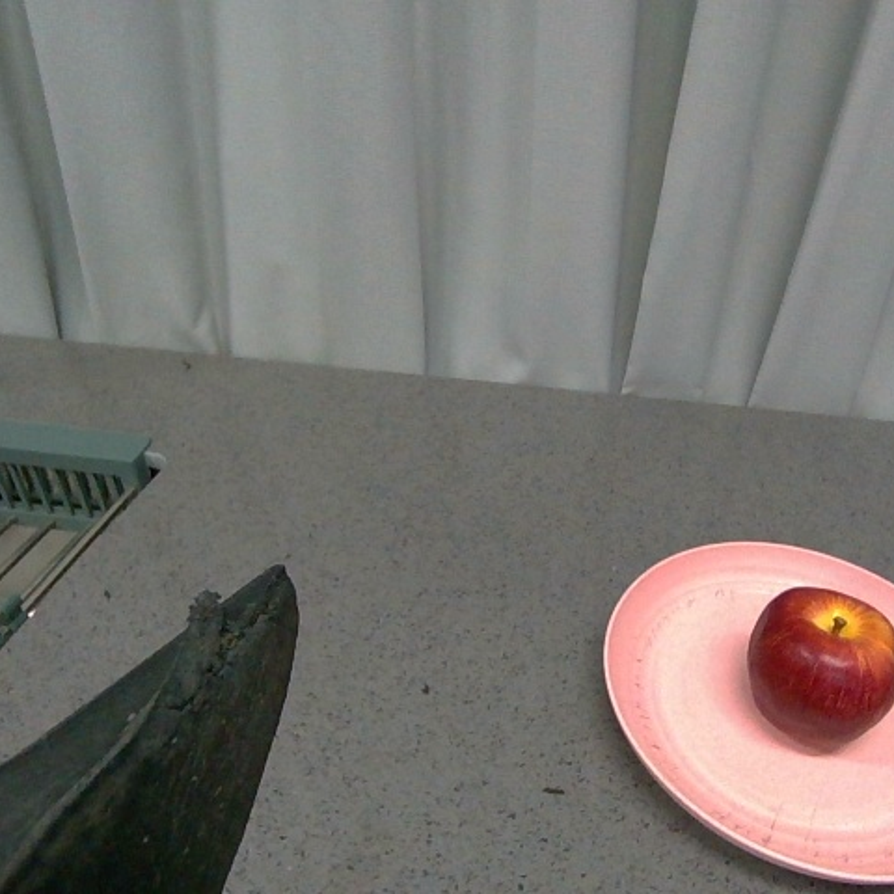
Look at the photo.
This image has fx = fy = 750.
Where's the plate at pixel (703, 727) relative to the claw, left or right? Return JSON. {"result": "right"}
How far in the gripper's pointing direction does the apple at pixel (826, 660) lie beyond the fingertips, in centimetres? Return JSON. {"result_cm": 19.4}
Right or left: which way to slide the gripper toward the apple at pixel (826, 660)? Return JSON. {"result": "right"}
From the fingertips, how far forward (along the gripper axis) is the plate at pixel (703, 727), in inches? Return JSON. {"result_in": 8.1}
